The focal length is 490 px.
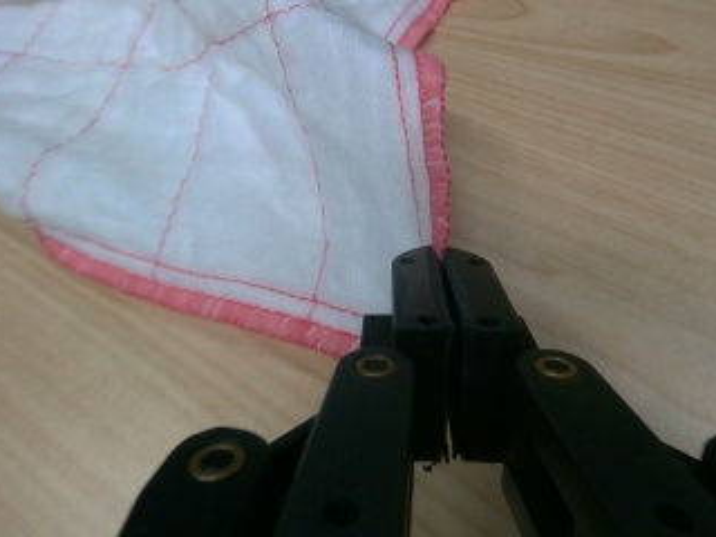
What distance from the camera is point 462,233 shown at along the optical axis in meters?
0.135

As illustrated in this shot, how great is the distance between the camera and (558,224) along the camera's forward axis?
13.2 cm

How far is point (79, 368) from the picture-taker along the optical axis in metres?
0.138

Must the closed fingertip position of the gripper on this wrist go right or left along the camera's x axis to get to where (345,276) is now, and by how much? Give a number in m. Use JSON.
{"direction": "left", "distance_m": 0.019}

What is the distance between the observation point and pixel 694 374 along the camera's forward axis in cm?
10.9

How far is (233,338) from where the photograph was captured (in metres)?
0.133

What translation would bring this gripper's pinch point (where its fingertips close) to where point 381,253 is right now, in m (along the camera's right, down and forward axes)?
(-0.010, -0.012, 0.016)

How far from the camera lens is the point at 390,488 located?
52 mm

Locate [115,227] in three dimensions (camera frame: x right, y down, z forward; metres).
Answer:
(-0.076, -0.013, 0.156)

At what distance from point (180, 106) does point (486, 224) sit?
12.0cm

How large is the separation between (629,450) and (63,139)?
0.658 ft

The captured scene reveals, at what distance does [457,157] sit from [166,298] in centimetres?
9.3

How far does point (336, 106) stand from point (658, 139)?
0.332 feet

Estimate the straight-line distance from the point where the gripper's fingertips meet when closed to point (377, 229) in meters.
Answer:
0.032

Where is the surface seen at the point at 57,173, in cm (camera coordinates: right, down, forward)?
(-10.4, -3.3, 17.3)

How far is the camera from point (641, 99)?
0.146m

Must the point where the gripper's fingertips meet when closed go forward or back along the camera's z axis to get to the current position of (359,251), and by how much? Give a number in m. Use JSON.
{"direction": "forward", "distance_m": 0.019}

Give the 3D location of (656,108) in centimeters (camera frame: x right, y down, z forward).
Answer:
(9.2, -4.9, 14.3)

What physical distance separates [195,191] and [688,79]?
0.529ft

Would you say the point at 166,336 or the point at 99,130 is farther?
the point at 99,130

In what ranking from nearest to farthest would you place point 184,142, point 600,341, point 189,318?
point 600,341 < point 189,318 < point 184,142

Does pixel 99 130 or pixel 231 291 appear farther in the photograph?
pixel 99 130

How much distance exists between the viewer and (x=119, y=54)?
20.1 centimetres

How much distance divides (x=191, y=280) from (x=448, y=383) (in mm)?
84

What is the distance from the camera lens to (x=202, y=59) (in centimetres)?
18.8

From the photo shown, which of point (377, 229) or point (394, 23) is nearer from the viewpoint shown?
point (377, 229)

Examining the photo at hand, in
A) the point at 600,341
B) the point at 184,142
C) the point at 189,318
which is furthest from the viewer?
the point at 184,142
